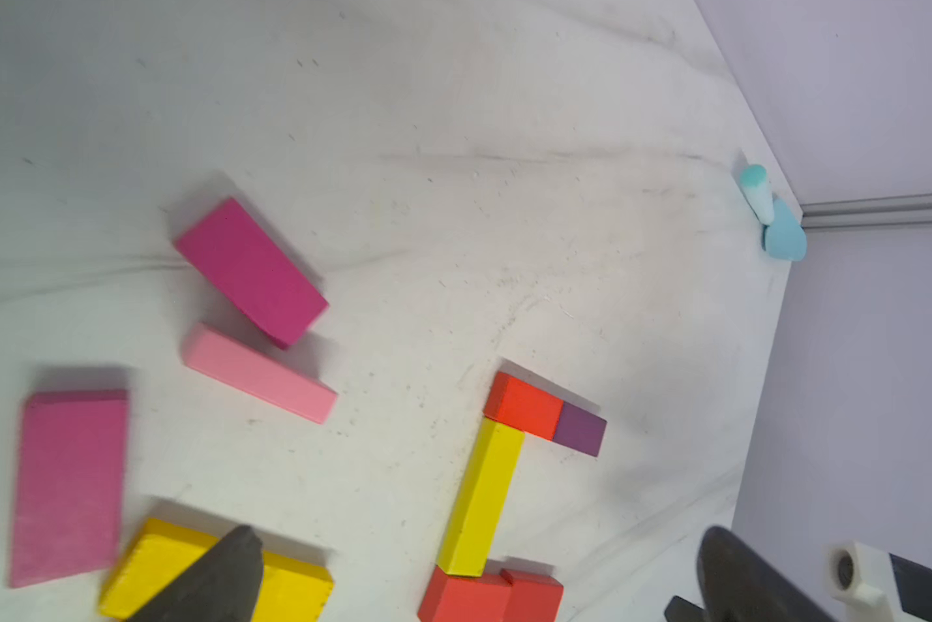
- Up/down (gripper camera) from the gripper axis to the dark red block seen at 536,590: down
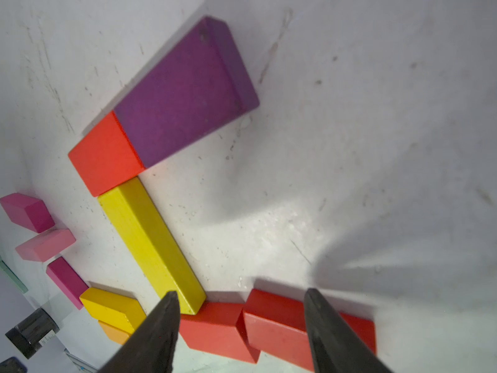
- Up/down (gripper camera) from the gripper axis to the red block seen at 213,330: down
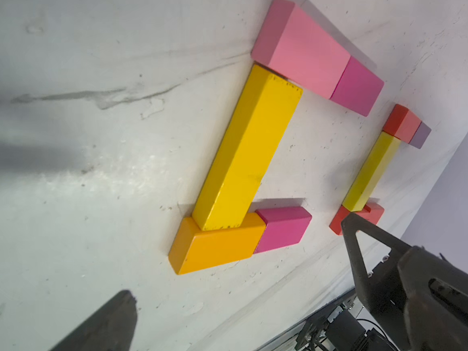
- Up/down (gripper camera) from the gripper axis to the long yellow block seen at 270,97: up
